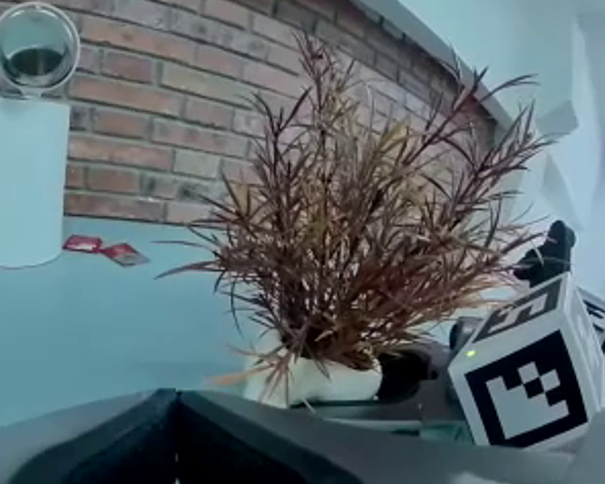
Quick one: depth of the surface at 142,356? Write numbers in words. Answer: Two hundred forty-one millimetres.
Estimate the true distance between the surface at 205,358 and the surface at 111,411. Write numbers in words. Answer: Two hundred twenty millimetres.
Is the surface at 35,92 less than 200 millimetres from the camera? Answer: No.
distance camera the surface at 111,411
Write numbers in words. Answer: Seventy-one millimetres.
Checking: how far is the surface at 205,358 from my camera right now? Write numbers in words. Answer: Two hundred seventy-eight millimetres.
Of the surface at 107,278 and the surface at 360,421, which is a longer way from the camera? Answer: The surface at 107,278.
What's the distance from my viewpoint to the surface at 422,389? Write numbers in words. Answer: Two hundred three millimetres.
